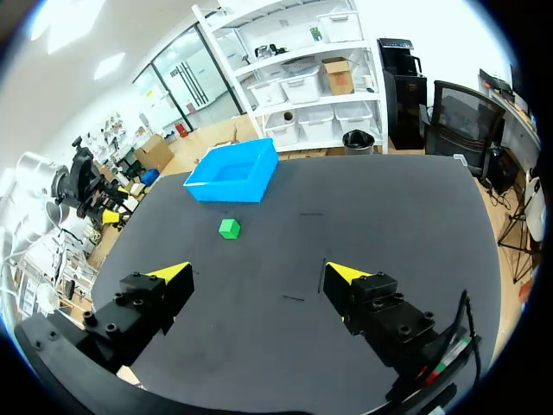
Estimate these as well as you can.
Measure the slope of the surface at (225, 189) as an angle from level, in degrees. 86
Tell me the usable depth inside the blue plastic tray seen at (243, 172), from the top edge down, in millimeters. 67
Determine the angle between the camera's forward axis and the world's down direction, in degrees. 44
